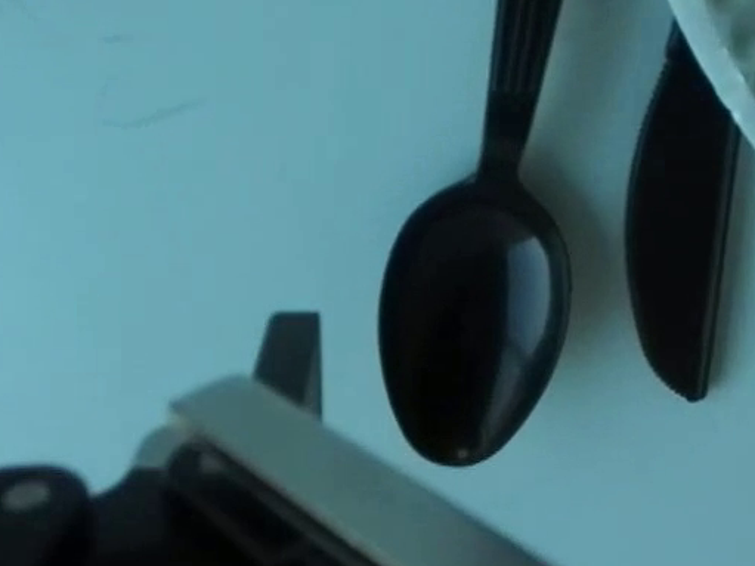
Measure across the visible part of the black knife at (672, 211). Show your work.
Real size ≈ 2.0 cm
Edge pixels: (625, 206), (729, 218)
Apparent size = √((729 − 625)² + (218 − 206)²) = 105 px
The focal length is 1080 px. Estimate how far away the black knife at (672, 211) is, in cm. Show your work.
Distance = focal length × real size / apparent size = 1080 × 2.0 / 105 = 20.6 cm
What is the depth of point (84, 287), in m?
0.23
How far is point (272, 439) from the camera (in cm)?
11.5
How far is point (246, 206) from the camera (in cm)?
21.4
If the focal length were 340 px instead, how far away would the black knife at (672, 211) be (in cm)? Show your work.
Distance = focal length × real size / apparent size = 340 × 2.0 / 105 = 6.5 cm
